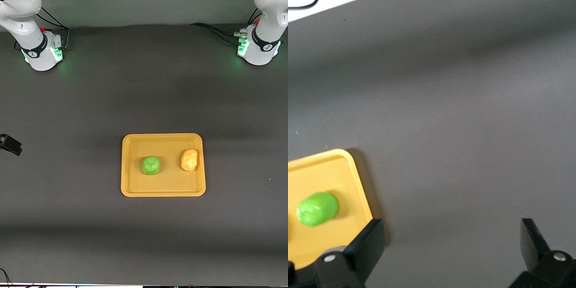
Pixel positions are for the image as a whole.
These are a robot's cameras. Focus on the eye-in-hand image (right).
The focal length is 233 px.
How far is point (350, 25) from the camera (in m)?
0.521
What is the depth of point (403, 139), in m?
0.545
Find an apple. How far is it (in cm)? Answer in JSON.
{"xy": [317, 208], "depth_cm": 50.7}
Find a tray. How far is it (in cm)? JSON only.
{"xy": [323, 171], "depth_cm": 56.5}
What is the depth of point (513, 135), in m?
0.530
